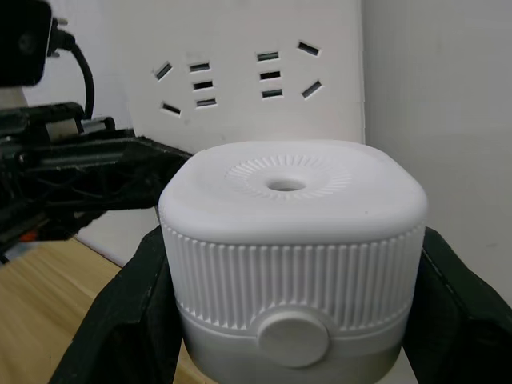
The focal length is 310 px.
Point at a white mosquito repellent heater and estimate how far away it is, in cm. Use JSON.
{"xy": [294, 238], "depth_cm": 5.5}
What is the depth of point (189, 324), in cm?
6.6
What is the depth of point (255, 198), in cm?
6.4
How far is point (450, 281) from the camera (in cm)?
6.3
